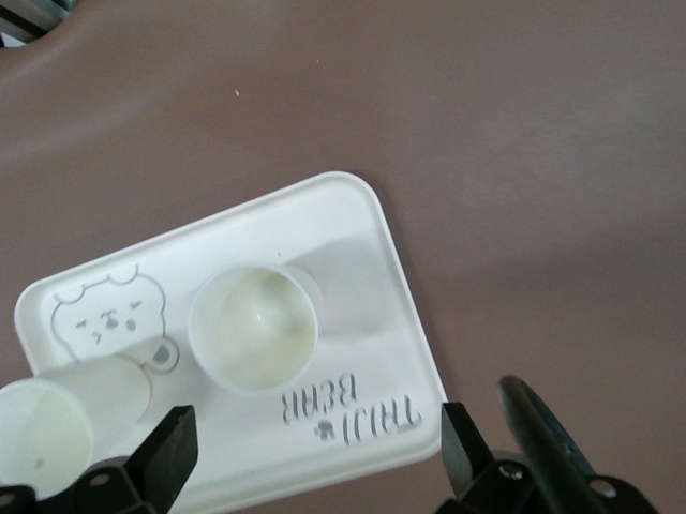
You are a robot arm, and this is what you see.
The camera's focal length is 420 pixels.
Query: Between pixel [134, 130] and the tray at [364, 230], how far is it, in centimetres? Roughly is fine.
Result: 20cm
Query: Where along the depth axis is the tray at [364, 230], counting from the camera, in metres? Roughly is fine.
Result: 0.31m
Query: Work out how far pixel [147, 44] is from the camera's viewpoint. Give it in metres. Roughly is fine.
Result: 0.31m
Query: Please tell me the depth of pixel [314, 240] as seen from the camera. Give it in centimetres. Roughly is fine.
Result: 31cm
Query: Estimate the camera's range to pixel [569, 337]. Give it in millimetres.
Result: 301mm
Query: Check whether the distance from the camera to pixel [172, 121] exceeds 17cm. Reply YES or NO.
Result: YES
